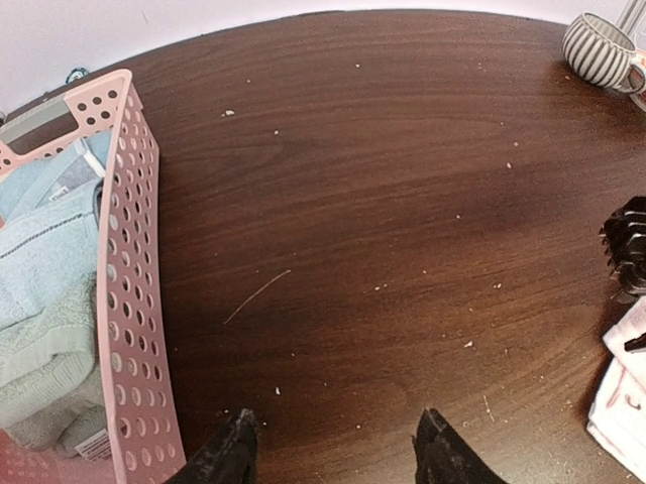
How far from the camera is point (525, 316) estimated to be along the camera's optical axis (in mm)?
205

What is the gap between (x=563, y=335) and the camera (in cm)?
19.8

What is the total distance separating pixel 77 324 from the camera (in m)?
0.14

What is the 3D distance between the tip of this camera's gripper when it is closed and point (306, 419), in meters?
0.10

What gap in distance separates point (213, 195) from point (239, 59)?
0.599 ft

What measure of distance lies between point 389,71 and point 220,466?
1.141 ft

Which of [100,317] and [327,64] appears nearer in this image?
[100,317]

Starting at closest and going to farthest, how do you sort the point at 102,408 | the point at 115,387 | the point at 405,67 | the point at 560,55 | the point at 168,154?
the point at 115,387 → the point at 102,408 → the point at 168,154 → the point at 405,67 → the point at 560,55

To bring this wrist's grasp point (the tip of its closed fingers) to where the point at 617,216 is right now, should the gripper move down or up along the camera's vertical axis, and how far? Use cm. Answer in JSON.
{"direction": "up", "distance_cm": 6.7}

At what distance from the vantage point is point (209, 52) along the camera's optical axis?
0.33 metres

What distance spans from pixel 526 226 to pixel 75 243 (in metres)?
0.31

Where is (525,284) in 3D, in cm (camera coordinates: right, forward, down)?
(13.8, 21.4, 2.3)

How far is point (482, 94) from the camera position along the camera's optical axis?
29.8 cm

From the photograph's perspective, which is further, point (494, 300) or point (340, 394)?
point (494, 300)

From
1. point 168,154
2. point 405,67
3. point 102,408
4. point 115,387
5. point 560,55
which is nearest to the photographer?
point 115,387

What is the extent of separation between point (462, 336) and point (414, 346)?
33 mm

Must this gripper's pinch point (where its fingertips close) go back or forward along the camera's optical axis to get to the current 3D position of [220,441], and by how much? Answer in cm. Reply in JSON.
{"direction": "back", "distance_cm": 2.1}

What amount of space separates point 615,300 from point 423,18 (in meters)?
0.40

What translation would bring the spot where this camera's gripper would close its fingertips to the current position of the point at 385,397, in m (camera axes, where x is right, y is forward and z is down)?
(0.030, 0.094, 0.033)

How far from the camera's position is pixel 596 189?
0.25 metres

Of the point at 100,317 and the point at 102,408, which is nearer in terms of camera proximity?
the point at 100,317

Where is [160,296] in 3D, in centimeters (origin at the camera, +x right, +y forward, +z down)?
(-11.6, 21.1, 3.1)

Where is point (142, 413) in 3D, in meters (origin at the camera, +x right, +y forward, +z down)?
(-0.091, 0.135, 0.078)

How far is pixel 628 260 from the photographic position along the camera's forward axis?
3.66 inches

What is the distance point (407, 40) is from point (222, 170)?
0.26m

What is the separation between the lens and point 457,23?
363 millimetres

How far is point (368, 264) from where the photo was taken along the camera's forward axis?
0.727ft
